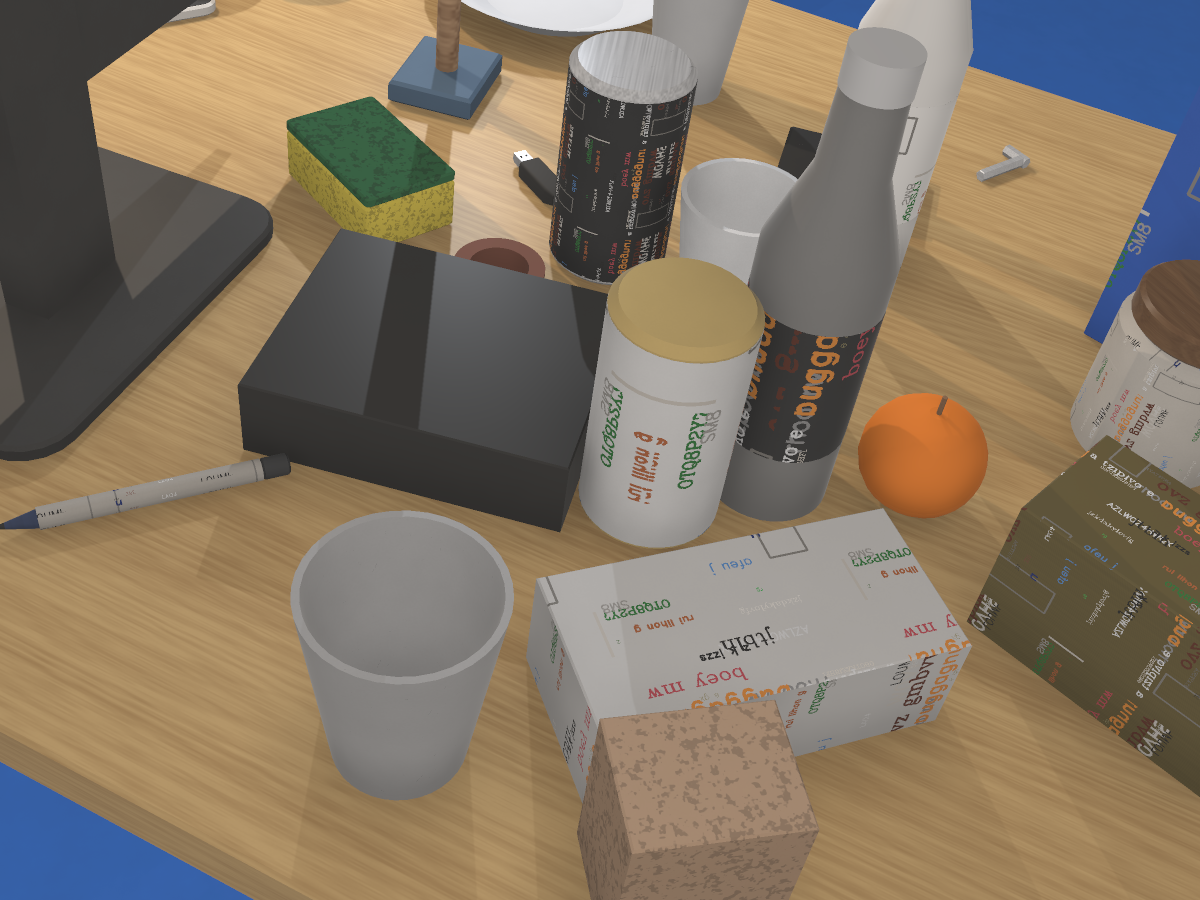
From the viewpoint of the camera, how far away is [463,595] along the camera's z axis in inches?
20.87

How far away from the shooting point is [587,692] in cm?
51.7

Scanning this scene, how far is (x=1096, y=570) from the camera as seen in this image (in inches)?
22.24

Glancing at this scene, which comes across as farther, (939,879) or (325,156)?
(325,156)

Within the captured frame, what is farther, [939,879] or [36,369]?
[36,369]

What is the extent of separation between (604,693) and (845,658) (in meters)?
0.097

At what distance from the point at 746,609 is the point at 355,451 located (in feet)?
0.651

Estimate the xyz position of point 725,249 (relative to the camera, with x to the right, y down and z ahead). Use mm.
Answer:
(63, -100, 703)

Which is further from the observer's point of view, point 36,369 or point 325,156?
point 325,156

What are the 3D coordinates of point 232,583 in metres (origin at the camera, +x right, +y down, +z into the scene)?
(-0.157, 0.057, 0.601)

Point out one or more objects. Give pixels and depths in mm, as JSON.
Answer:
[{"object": "can", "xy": [620, 153], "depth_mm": 710}, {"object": "cup", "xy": [401, 626], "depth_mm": 550}]

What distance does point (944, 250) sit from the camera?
2.740 feet

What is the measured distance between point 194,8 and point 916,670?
653 millimetres

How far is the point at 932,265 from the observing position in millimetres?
823

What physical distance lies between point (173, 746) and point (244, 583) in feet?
0.274

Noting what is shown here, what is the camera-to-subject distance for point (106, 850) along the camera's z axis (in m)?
1.444

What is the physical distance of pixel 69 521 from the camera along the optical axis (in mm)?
608

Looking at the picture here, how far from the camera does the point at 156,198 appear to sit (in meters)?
0.767
